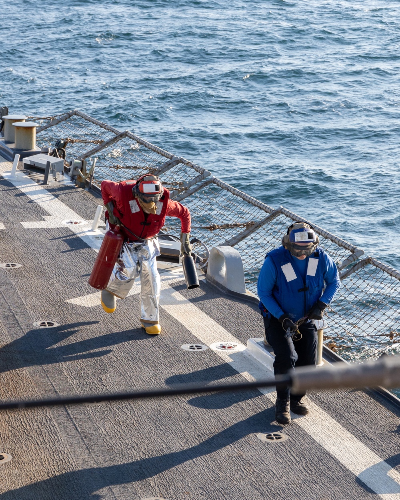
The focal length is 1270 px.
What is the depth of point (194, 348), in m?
14.883
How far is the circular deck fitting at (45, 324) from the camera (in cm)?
1563.3
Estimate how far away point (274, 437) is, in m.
11.680
